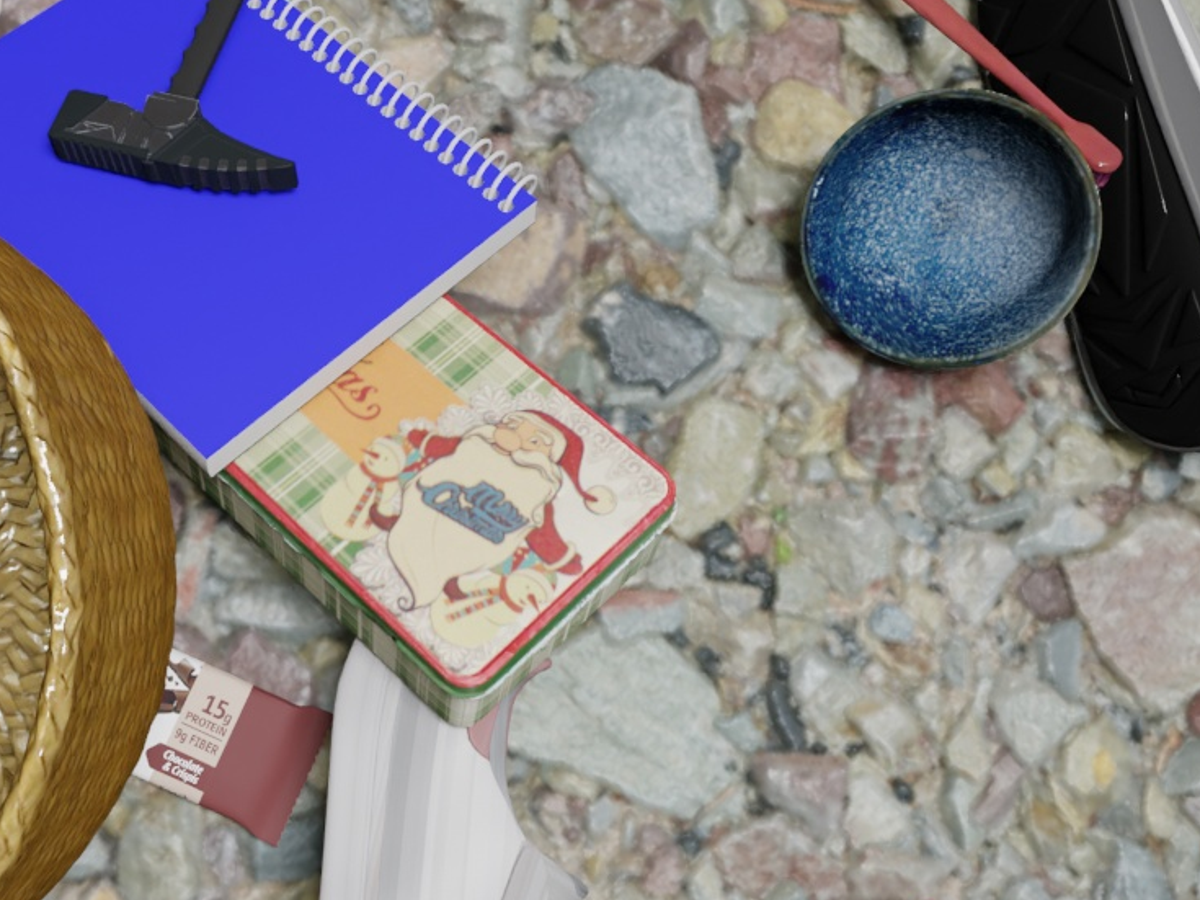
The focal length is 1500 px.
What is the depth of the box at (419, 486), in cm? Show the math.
Endpoints: (168, 432), (473, 723)
True span: about 15.7 cm
Span in pixels = sqrt((473 - 168)^2 + (723 - 432)^2) = 422 px
Depth = focal length * true span / span in pixels = 1500 * 15.7 / 422 = 55.8 cm
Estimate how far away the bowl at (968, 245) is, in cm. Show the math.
Endpoints: (799, 228), (1101, 228)
True span: about 12.6 cm
Span in pixels = 1101 - 799 = 302 px
Depth = focal length * true span / span in pixels = 1500 * 12.6 / 302 = 62.6 cm
